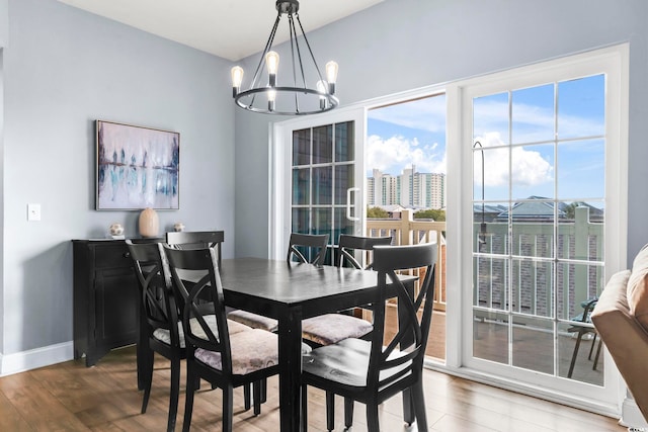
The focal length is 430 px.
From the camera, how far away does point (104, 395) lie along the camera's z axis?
2.65m

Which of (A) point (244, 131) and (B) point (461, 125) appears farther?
(A) point (244, 131)

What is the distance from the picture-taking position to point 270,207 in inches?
166

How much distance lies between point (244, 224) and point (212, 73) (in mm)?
1568

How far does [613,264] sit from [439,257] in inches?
103

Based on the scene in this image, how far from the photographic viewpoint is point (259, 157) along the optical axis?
430 centimetres

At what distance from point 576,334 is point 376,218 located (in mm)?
3311

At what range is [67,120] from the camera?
3.34 meters

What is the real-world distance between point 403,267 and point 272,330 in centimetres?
120

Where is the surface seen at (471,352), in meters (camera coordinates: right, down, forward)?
(1.01, 0.94, 2.94)

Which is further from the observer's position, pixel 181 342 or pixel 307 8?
pixel 307 8

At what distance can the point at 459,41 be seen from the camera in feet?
9.50

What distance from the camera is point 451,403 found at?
8.28 feet

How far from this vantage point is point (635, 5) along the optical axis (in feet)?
7.37

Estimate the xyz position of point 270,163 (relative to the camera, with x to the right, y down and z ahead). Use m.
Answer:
(-0.52, -0.52, 4.20)

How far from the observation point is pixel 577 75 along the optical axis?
2.51 metres

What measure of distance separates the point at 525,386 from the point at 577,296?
0.64 m

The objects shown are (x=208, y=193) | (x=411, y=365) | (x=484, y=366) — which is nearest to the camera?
(x=411, y=365)

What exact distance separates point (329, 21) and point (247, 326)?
102 inches

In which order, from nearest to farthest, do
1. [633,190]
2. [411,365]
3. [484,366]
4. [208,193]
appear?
[411,365] → [633,190] → [484,366] → [208,193]

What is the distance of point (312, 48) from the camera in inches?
150

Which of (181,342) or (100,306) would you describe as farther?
(100,306)

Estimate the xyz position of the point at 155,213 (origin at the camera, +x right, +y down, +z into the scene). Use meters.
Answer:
(-1.47, -0.02, 3.73)
